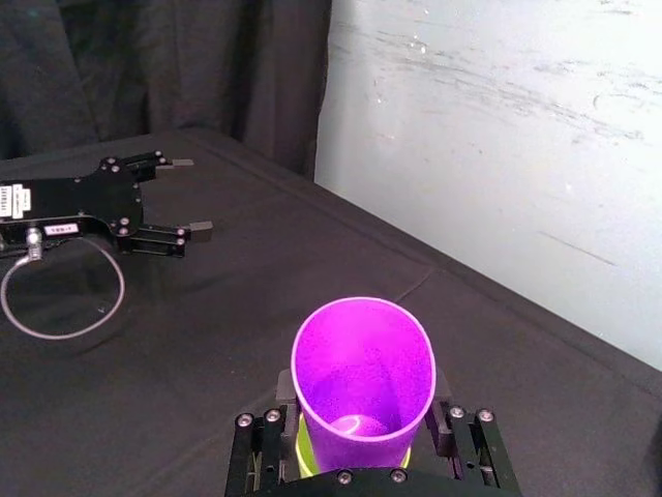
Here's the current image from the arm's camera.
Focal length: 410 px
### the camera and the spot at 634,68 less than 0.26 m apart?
No

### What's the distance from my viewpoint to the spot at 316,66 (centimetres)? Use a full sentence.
The spot at 316,66 sits 76.7 cm from the camera.

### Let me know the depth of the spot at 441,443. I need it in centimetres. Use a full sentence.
The camera is separated from the spot at 441,443 by 15.3 cm.

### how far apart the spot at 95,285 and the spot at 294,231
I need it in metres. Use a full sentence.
The distance of the spot at 95,285 from the spot at 294,231 is about 0.236 m.

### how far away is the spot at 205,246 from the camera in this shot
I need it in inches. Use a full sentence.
Along the camera's viewing axis, the spot at 205,246 is 19.4 in out.

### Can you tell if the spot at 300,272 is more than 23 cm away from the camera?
Yes

